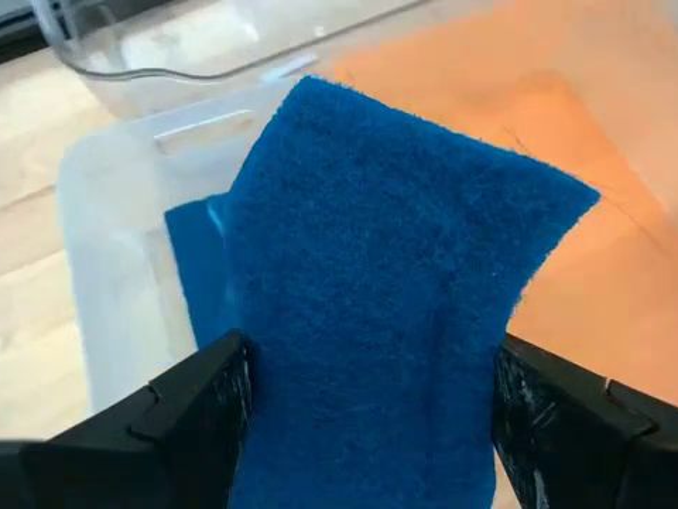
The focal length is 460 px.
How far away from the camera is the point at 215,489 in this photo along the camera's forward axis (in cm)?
7.6

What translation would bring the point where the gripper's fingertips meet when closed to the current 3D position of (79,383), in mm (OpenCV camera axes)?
(-152, 53, 142)

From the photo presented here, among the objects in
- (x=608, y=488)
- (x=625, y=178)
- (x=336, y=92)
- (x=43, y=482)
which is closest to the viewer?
(x=43, y=482)

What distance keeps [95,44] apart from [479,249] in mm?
353

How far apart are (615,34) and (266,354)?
0.363 meters

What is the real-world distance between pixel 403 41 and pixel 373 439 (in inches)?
11.95

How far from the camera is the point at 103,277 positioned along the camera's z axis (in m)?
0.272

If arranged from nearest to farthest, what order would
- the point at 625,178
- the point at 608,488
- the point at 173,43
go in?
the point at 608,488, the point at 625,178, the point at 173,43

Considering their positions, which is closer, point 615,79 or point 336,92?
point 336,92

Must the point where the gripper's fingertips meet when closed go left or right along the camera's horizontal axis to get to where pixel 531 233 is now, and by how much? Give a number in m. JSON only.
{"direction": "right", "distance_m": 0.034}

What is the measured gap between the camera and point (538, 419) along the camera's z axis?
7.9 centimetres

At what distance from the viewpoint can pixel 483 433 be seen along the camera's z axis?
0.311ft

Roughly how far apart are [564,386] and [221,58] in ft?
1.060

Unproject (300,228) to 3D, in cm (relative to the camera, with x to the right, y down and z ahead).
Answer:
(-0.8, -0.5, 9.4)

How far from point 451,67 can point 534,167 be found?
10.25 inches

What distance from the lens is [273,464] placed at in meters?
0.099

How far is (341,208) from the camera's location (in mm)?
94

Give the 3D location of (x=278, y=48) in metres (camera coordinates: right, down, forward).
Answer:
(-0.044, -0.149, 0.330)

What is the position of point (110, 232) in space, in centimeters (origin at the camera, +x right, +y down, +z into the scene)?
(-14.4, -1.4, 28.1)

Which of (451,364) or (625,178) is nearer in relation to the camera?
(451,364)

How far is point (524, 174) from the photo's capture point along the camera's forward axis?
92 millimetres

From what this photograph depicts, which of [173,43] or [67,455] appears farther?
[173,43]

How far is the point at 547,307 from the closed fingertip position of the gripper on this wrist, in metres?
0.197

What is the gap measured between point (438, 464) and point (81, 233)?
267 millimetres

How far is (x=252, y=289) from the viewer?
3.81 inches

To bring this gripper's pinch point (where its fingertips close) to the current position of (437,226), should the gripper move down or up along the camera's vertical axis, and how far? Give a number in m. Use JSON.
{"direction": "up", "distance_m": 0.026}

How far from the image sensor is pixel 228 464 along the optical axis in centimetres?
8.3
